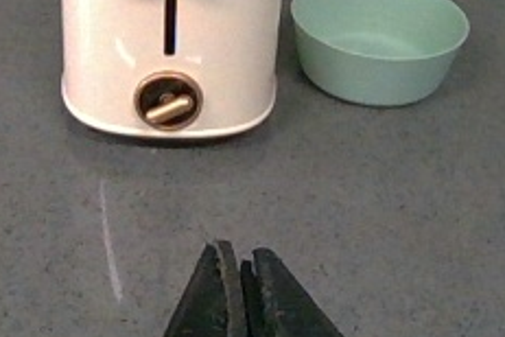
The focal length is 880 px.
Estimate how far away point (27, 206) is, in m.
0.495
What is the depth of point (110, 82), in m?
0.511
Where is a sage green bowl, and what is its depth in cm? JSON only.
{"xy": [381, 38], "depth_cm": 65.3}
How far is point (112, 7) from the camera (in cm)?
48.6
